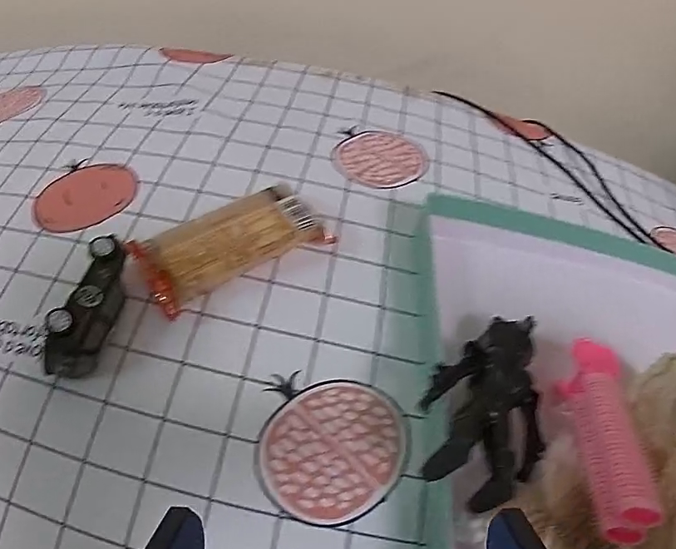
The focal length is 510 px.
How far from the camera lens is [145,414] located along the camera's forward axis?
8.09 inches

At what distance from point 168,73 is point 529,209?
0.306 m

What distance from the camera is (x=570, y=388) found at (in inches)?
8.80

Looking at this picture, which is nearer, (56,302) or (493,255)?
(56,302)

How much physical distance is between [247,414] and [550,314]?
7.03 inches

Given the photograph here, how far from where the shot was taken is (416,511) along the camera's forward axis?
19.4 centimetres

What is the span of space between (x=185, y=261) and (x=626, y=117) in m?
0.446

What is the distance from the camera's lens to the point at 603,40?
398 millimetres

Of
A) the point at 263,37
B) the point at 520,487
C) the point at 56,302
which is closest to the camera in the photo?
the point at 520,487

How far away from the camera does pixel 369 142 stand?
0.363 meters

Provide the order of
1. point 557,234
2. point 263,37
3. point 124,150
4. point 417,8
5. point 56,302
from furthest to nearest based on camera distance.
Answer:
point 263,37 → point 417,8 → point 124,150 → point 557,234 → point 56,302

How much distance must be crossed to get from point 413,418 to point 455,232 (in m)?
0.122

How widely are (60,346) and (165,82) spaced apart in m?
0.273

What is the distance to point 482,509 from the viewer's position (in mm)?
172

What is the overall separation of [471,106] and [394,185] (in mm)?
154

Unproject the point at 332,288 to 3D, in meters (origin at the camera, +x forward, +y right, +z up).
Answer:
(0.267, -0.003, -0.007)

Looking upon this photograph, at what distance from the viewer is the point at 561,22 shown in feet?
1.306

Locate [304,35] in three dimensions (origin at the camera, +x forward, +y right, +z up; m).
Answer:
(0.459, -0.032, 0.235)

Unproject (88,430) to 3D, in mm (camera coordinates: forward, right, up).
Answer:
(196, -110, -63)

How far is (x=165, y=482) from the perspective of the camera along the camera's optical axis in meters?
0.187

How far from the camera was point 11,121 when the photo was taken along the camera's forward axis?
0.346 metres

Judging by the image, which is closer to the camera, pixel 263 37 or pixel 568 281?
pixel 568 281
